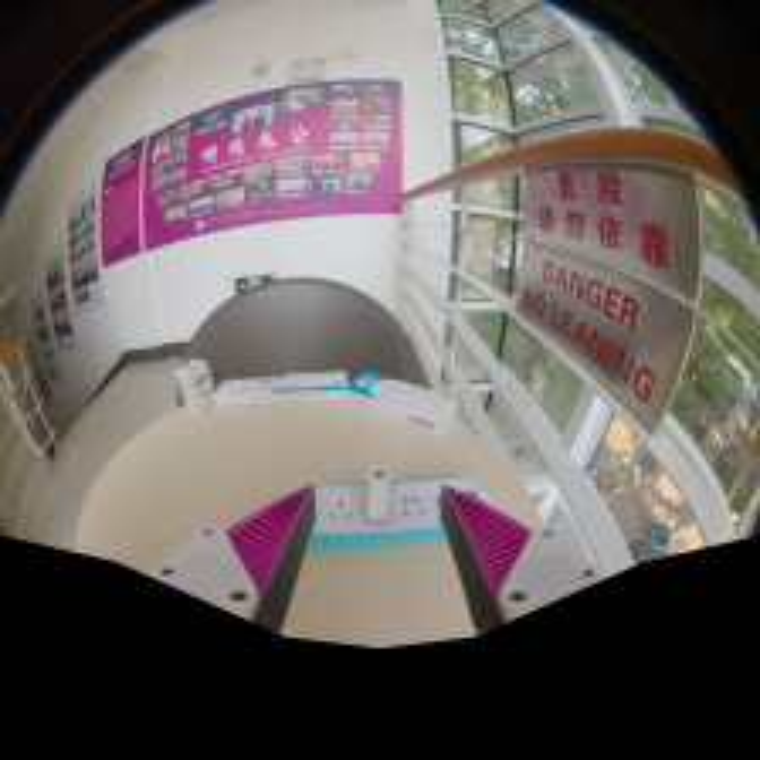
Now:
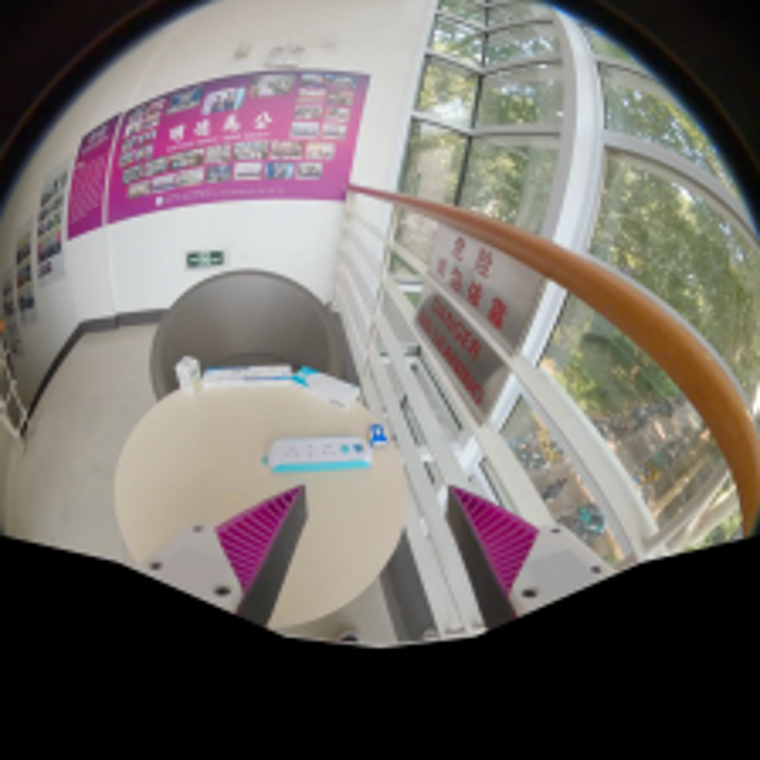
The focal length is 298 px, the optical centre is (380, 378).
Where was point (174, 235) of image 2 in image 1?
[220, 260]
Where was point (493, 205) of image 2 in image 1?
hidden
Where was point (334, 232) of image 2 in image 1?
[393, 248]
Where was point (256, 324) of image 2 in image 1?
[309, 340]
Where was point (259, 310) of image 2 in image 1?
[312, 323]
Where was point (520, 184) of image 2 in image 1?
hidden
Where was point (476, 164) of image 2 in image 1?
hidden
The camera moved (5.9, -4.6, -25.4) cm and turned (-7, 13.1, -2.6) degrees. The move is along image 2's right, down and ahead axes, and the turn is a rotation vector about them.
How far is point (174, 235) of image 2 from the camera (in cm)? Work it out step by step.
In image 1: (220, 260)
Lens distortion: too large to triangulate
Depth by eye ≈ 173.6 cm
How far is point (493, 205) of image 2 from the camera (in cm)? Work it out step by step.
In image 1: hidden, so can't triangulate
Depth by eye ≈ 183.6 cm
